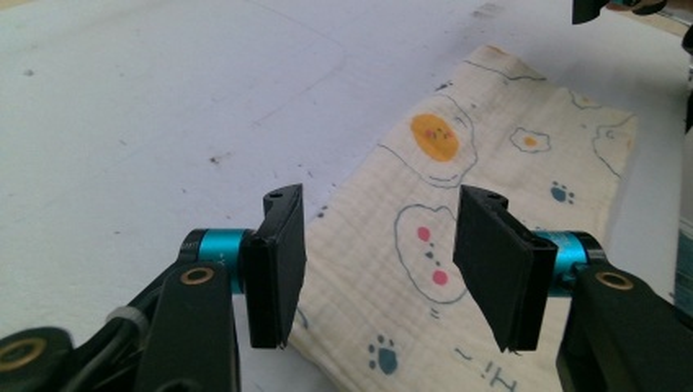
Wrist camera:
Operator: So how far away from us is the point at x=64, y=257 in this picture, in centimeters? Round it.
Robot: Looks like 17 centimeters.
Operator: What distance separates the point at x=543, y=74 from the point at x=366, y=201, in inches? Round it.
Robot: Close to 10 inches.
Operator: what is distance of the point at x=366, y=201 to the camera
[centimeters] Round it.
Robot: Close to 19 centimeters.
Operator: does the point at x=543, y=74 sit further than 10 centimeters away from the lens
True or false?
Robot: true
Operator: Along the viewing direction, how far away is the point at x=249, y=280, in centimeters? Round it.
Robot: It's roughly 7 centimeters from the lens.
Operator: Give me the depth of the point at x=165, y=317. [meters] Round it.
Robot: I'd estimate 0.06 meters.
